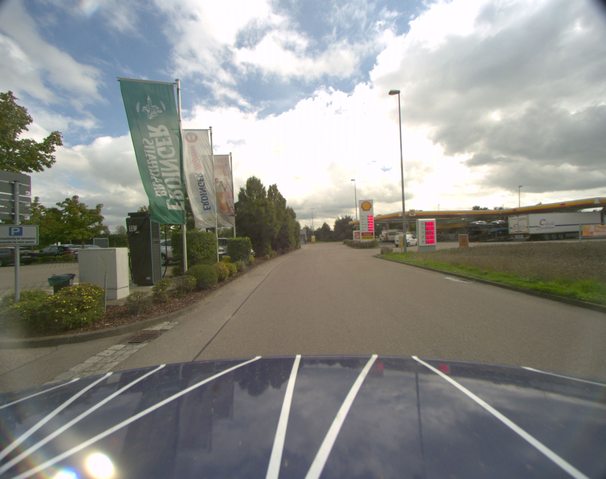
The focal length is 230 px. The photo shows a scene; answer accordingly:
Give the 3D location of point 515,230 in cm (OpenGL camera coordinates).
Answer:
(3215, 136, -3501)

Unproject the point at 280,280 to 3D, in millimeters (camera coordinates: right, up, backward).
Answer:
(-968, -1684, -9291)

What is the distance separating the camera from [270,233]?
53.3 ft

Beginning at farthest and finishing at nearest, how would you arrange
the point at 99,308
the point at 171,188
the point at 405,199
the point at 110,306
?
the point at 405,199, the point at 171,188, the point at 110,306, the point at 99,308

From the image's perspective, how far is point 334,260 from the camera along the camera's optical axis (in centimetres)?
1614

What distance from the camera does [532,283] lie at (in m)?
6.41

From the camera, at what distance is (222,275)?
7627 millimetres

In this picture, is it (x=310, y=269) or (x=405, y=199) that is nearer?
(x=310, y=269)

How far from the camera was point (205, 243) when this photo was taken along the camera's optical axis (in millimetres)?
8486

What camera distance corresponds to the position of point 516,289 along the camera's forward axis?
6.18 meters

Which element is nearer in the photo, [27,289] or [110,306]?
[110,306]

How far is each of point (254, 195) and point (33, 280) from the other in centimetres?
1170

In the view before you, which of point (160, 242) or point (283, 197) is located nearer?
point (160, 242)

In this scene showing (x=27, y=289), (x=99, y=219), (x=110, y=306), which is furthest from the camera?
(x=99, y=219)

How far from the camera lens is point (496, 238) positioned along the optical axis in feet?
124

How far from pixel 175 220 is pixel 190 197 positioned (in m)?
3.05

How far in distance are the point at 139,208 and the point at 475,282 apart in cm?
3883

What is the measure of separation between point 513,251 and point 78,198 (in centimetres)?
3252

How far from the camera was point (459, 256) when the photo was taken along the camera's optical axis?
12.6 meters

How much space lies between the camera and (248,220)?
1517 centimetres

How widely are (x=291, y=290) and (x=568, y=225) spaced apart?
48.5 m

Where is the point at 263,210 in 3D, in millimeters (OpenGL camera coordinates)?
(-2748, 1988, -15539)

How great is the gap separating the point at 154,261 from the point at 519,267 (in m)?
12.1
